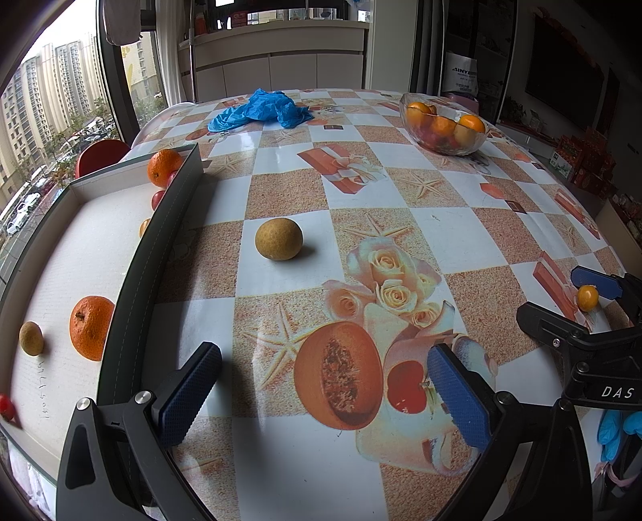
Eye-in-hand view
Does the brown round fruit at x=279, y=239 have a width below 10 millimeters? no
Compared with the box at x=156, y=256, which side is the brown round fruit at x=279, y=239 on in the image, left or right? right
